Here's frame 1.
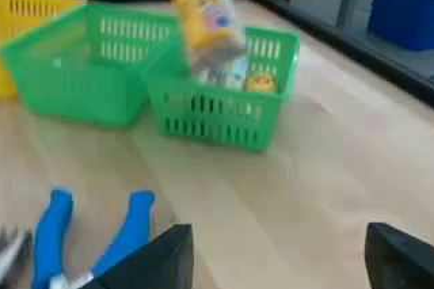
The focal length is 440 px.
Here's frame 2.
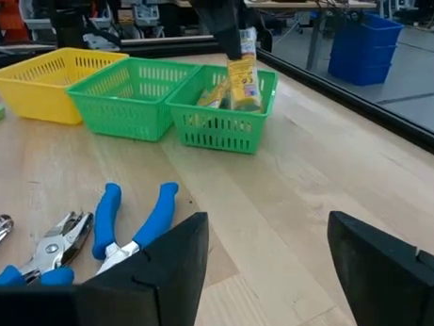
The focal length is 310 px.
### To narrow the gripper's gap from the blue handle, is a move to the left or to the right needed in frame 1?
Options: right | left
left

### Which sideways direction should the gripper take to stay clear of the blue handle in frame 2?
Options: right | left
right

